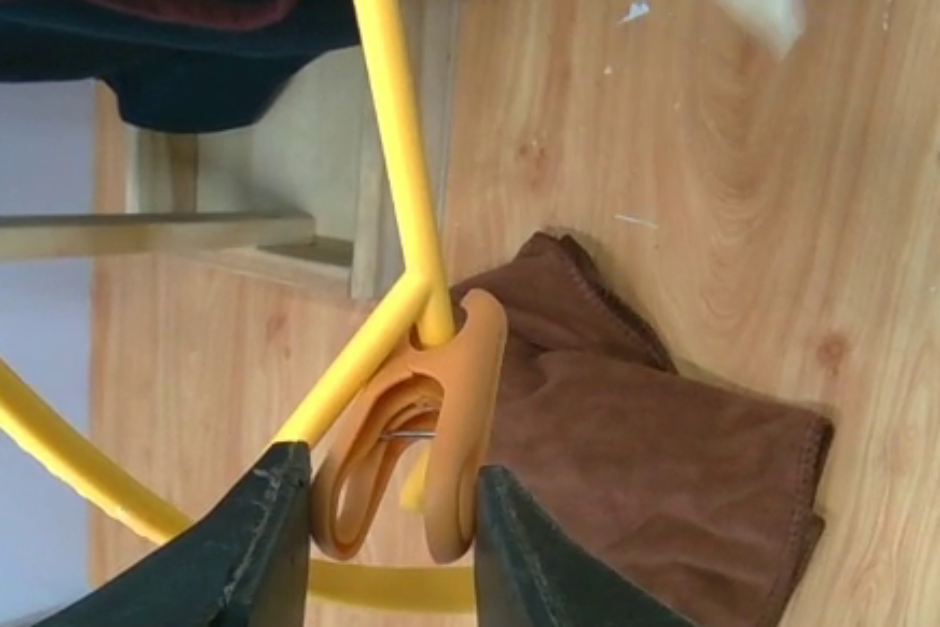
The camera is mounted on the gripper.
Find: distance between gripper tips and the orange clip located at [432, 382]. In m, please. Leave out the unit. 0.017
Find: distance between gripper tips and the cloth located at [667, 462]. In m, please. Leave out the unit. 0.264
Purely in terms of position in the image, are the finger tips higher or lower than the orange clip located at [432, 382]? lower
